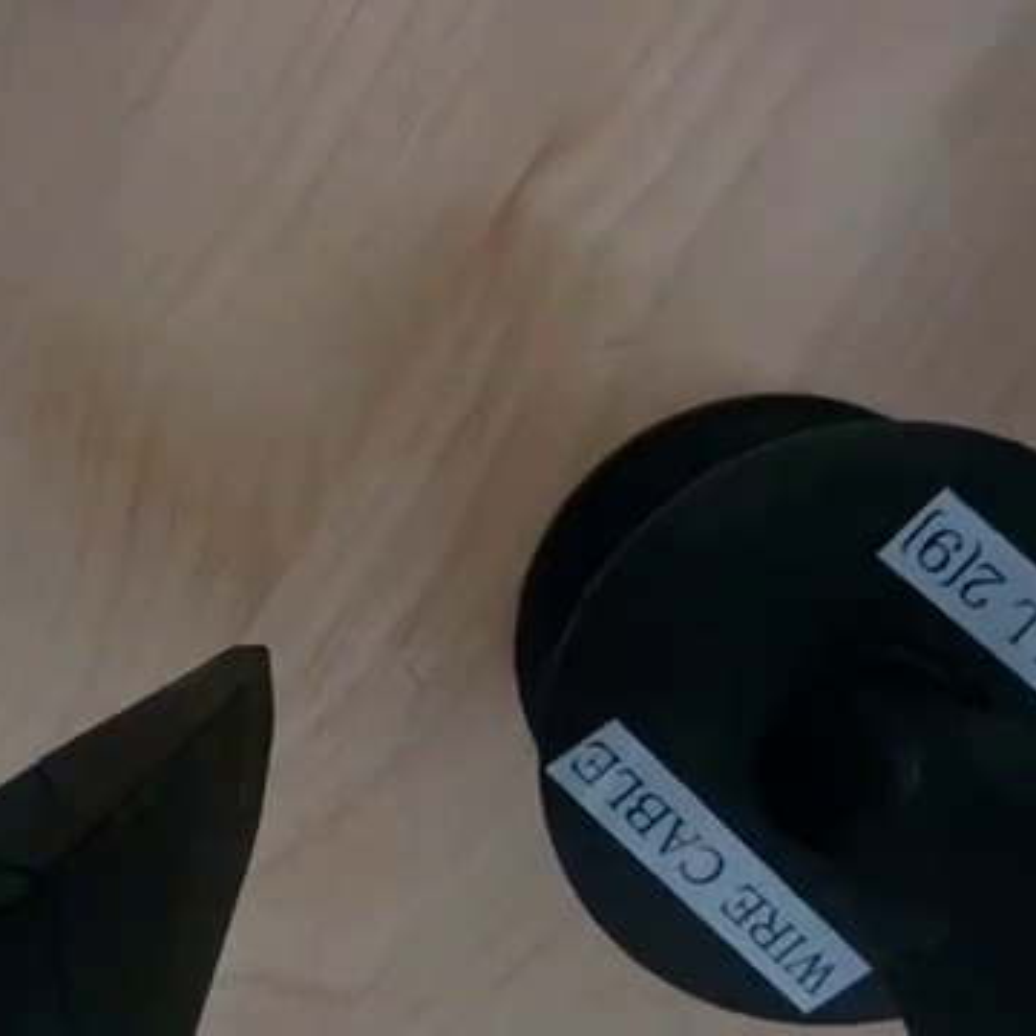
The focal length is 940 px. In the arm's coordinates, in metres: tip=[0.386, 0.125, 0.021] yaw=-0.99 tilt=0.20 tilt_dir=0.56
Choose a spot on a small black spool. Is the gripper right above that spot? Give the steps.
Small black spool: at (720, 614)
Spot straight below the gripper: (535, 687)
Error right in the image ≈ 0.017 m
Error up in the image ≈ 0.013 m
Image right, in the arm's axes = (cos(yaw), sin(yaw)) = (cos(-0.99), sin(-0.99)) = (0.549, -0.836)
Image up, in the arm's axes = (-sin(yaw), cos(yaw)) = (0.836, 0.549)
Move = error right * image right + error up * image up = 0.017 * (0.549, -0.836) + 0.013 * (0.836, 0.549) = (0.020, -0.007) m
Target = tip + move = (0.386, 0.125) + (0.020, -0.007) = (0.406, 0.118) m
Length of the move = sqrt(0.020^2 + (-0.007)^2) = 0.021 m
Lined up (within 0.02 m)? 0.021 >= 0.02, so no
